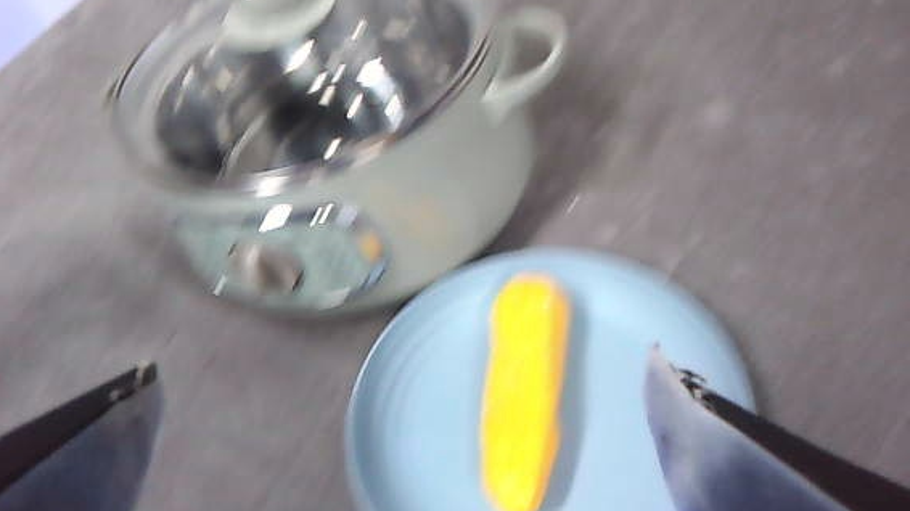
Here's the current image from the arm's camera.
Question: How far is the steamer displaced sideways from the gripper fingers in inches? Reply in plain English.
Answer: Roughly 0.8 inches left.

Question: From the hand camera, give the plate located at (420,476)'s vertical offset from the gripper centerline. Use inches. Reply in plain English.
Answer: 7.0 inches down.

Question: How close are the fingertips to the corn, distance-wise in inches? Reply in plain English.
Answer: 9.3 inches from the fingertips.

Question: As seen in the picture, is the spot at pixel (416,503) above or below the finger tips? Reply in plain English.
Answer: The spot at pixel (416,503) appears below the finger tips in the picture.

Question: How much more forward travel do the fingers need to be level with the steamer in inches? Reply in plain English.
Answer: 9.3 inches or so.

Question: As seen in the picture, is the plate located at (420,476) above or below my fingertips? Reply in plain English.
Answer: The plate located at (420,476) appears below the fingertips in the picture.

